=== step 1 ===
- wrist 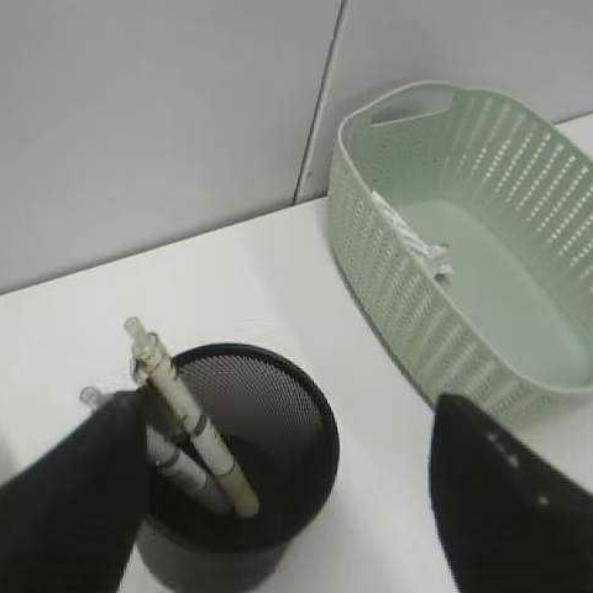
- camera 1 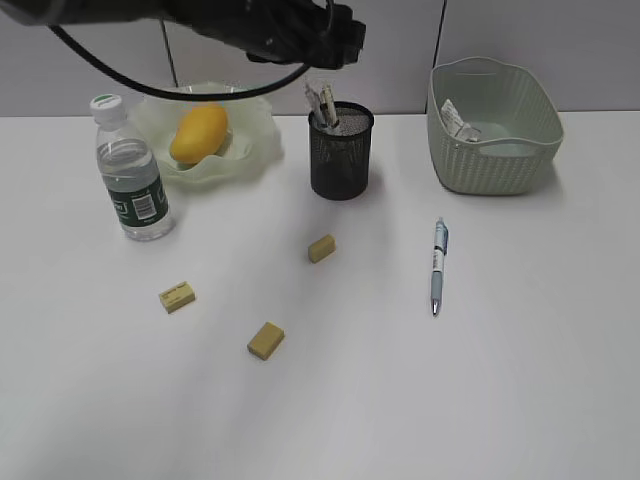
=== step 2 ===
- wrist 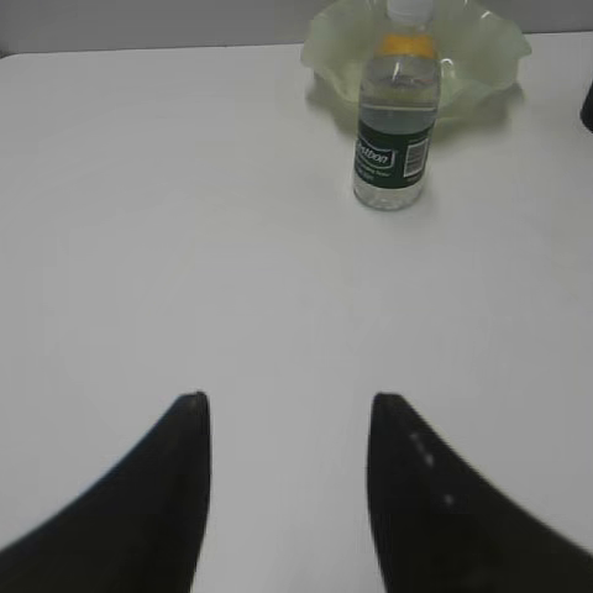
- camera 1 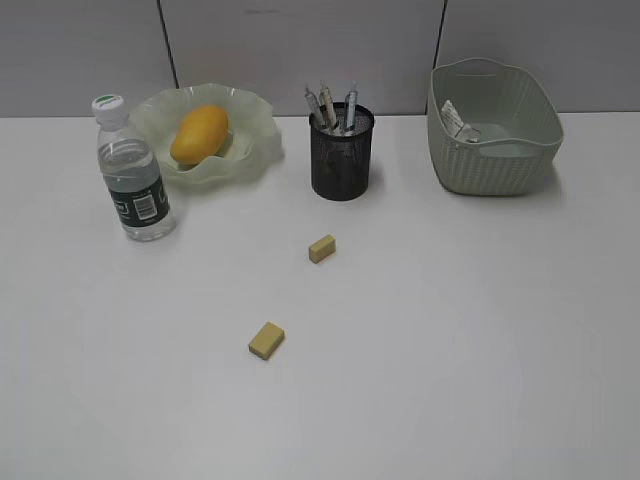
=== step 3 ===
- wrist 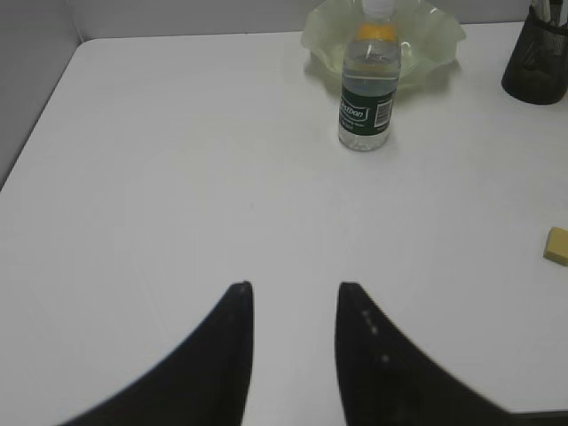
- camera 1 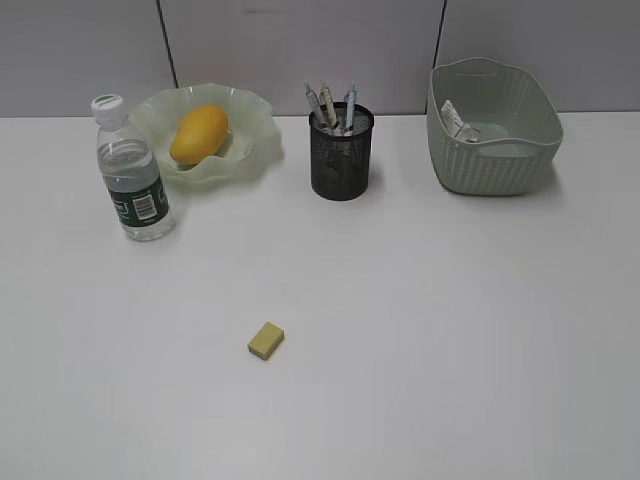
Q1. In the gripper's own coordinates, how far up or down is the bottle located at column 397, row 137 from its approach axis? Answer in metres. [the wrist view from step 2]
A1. Up: 0.006 m.

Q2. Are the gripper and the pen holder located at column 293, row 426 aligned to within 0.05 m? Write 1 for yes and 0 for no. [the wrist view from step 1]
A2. 0

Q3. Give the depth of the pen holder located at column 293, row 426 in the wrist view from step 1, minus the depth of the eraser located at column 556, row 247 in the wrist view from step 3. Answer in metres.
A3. -0.135 m.

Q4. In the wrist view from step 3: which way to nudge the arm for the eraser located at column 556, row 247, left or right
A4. Right.

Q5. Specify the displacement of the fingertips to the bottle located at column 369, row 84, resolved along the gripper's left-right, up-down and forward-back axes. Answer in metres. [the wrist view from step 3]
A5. Right: 0.081 m / up: 0.021 m / forward: 0.350 m.

